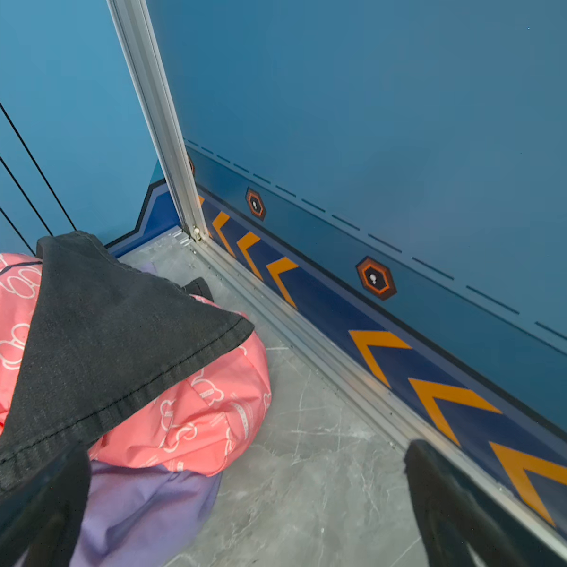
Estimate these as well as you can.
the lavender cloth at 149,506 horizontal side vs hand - Left.
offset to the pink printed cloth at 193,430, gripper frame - Left: 47mm, down: 157mm, forward: 135mm.
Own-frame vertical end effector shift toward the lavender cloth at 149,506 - Down.
